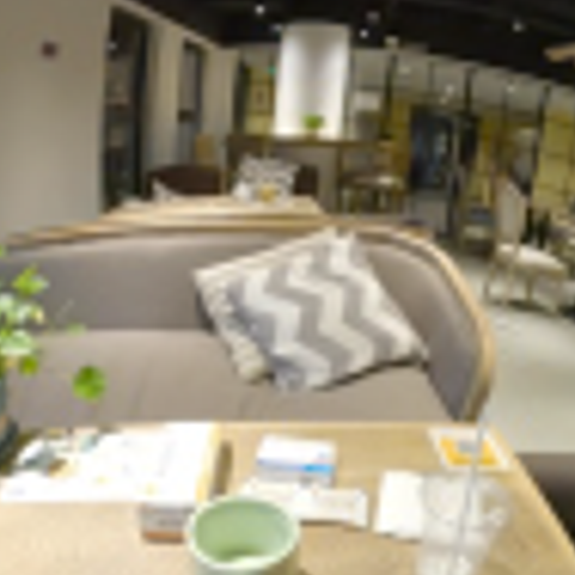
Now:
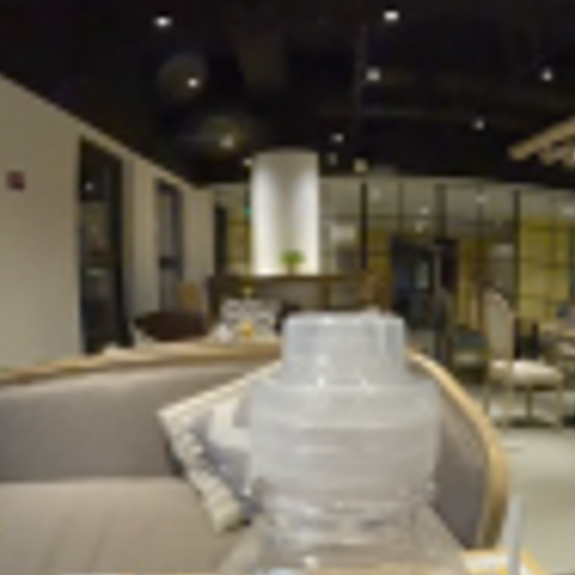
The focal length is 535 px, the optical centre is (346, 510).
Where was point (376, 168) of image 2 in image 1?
[407, 45]
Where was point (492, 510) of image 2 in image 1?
[478, 390]
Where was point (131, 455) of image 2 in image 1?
[165, 310]
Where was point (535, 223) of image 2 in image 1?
[562, 119]
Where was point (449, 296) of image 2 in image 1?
[465, 173]
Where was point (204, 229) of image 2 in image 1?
[226, 86]
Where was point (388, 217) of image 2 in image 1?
[414, 89]
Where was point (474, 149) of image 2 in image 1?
[510, 46]
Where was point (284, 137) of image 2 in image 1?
[317, 10]
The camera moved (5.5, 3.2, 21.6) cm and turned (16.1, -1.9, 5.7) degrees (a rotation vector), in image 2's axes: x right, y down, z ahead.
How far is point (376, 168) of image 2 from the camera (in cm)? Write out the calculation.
In image 1: (407, 45)
Lens distortion: too large to triangulate
Estimated depth ≈ 507.9 cm
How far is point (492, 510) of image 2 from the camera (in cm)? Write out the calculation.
In image 1: (478, 390)
Lens distortion: too large to triangulate
Estimated depth ≈ 102.1 cm
